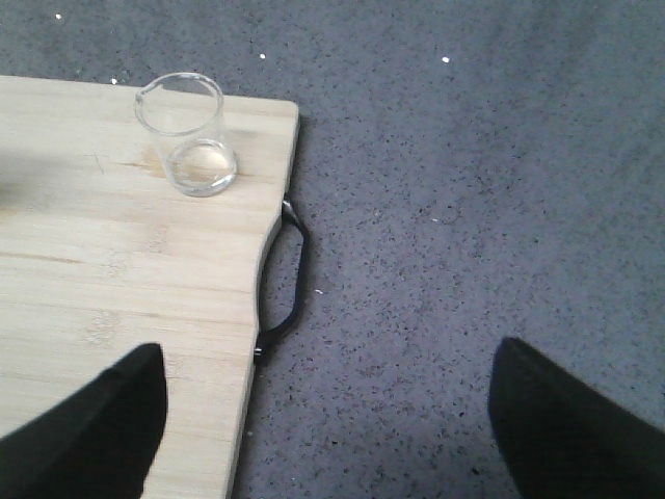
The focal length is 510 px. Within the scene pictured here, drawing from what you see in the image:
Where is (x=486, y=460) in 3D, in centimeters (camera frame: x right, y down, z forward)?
(7.7, 11.4, 26.3)

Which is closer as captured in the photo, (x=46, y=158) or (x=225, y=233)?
(x=225, y=233)

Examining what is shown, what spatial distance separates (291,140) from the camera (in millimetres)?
353

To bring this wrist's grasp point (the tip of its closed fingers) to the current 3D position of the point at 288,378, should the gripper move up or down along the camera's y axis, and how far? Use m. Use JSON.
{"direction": "down", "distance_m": 0.046}

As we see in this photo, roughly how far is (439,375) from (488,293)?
0.063 meters

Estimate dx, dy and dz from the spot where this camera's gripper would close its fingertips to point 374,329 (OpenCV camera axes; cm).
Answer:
(2.2, 2.1, 18.2)

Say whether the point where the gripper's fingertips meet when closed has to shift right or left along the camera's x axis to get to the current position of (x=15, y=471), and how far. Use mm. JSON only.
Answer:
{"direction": "left", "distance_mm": 42}

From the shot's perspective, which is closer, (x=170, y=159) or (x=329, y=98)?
(x=170, y=159)

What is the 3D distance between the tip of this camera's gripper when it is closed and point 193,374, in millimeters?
168

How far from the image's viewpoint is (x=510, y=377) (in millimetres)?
99

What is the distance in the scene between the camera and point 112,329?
0.908ft

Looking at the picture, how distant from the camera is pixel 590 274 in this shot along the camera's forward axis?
32.2 centimetres

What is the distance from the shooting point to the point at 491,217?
34.4 cm

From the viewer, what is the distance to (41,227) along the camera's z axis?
31.1cm

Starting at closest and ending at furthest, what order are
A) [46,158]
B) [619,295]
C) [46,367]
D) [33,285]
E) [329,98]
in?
[46,367], [33,285], [619,295], [46,158], [329,98]

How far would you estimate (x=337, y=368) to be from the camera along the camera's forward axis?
11.27 inches

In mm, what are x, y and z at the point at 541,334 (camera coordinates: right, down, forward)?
(121, 56, 300)

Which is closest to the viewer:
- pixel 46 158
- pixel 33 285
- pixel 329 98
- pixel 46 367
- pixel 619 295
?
pixel 46 367

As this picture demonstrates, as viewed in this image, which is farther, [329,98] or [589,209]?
[329,98]

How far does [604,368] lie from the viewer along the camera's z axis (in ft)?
0.952

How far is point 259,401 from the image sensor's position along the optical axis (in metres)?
0.276

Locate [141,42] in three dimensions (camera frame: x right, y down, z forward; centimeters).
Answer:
(-16.4, -16.5, 43.2)

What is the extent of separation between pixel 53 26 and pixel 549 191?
426 millimetres

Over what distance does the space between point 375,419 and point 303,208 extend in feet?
0.473

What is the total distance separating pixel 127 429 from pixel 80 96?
0.349 metres

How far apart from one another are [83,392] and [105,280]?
22.1 cm

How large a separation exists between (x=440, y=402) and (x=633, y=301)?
139 mm
